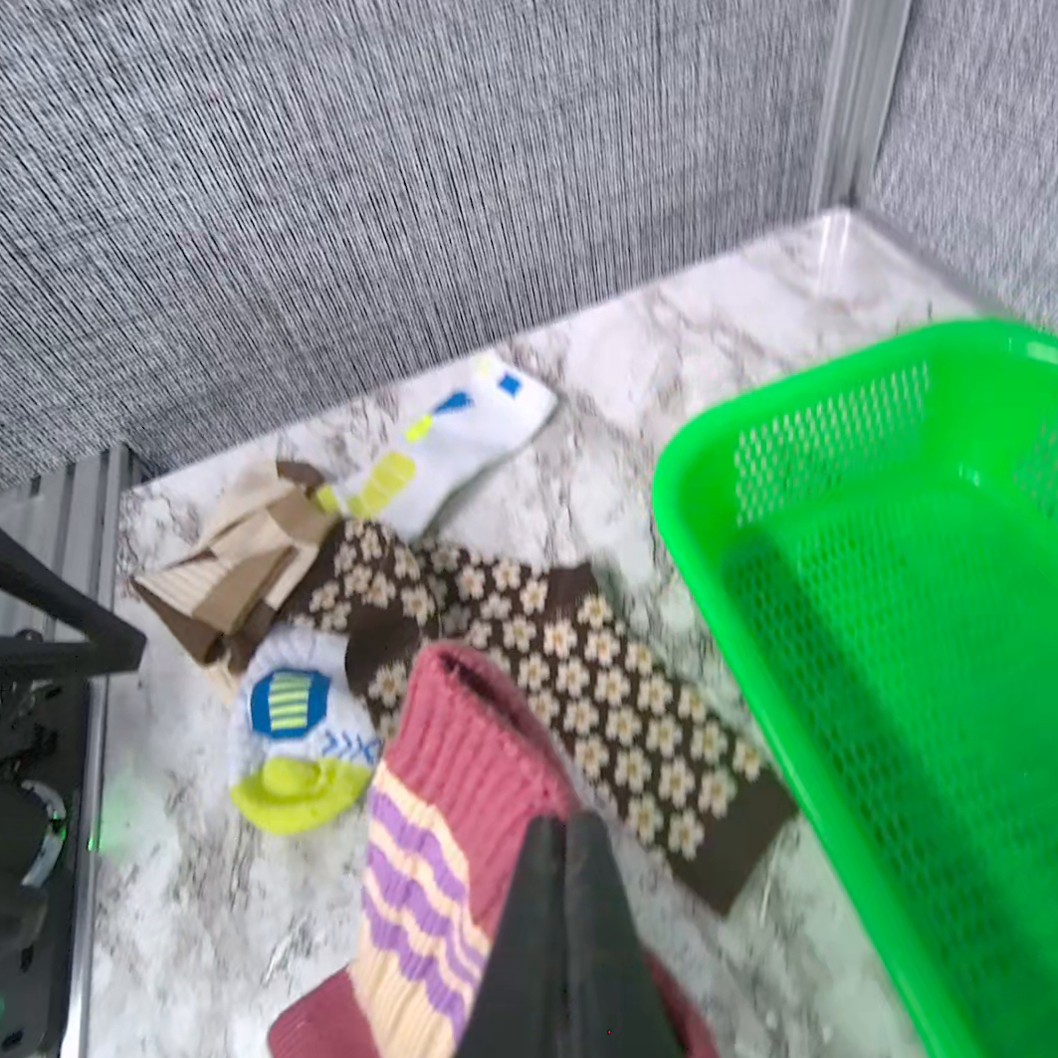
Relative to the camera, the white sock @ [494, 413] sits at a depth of 549 mm.
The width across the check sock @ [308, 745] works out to 85 mm.
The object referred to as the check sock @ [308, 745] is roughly 121 mm long.
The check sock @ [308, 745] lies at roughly 396 mm from the camera.
